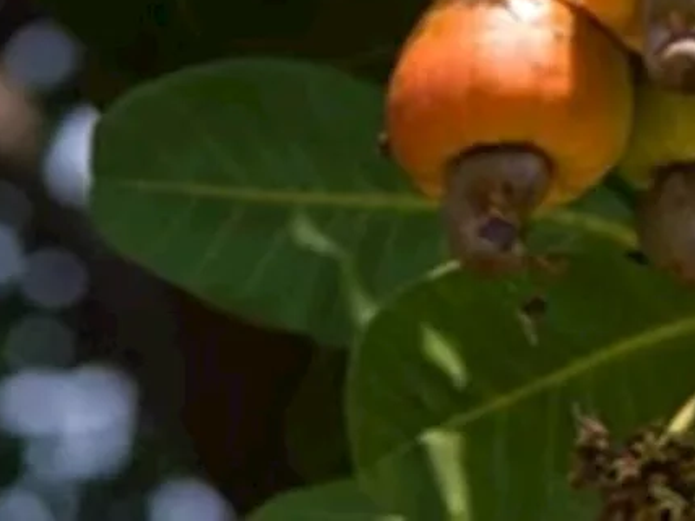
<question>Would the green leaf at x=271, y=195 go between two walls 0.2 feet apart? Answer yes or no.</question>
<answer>no</answer>
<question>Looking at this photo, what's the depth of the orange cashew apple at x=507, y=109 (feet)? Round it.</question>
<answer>The distance between the lens and the orange cashew apple at x=507, y=109 is 5 feet.</answer>
